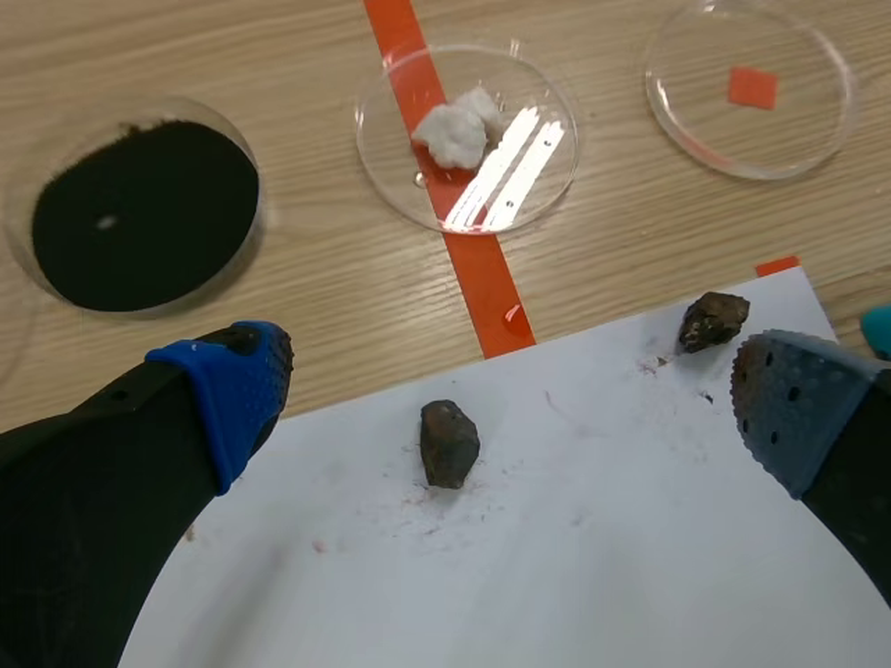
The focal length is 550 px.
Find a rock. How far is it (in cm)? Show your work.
Location: (450, 441)
Edges: (450, 401), (450, 487)
Apparent size = 487 - 401 = 86 px
True size ≈ 2.8 cm
Depth = focal length * true size / apparent size = 550 * 2.8 / 86 = 17.9 cm
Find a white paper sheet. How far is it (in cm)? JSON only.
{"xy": [617, 535], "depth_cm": 18.7}
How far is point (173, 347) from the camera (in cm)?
8.8
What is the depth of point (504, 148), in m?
0.227
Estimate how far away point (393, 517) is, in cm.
18.3
